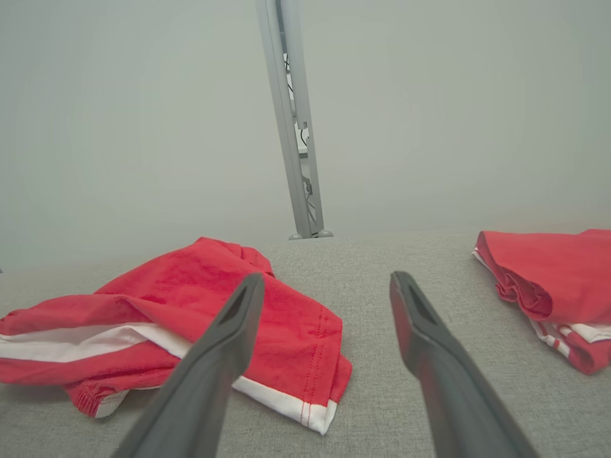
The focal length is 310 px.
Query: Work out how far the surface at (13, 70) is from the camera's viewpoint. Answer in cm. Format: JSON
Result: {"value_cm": 72.9}
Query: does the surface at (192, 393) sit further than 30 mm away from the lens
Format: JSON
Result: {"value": true}
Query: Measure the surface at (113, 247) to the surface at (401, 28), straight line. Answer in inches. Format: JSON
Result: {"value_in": 34.6}
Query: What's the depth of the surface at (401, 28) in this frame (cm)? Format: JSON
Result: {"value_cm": 61.4}
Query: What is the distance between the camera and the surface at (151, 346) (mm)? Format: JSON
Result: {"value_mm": 223}
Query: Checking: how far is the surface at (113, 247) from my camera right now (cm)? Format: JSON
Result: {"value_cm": 89.2}
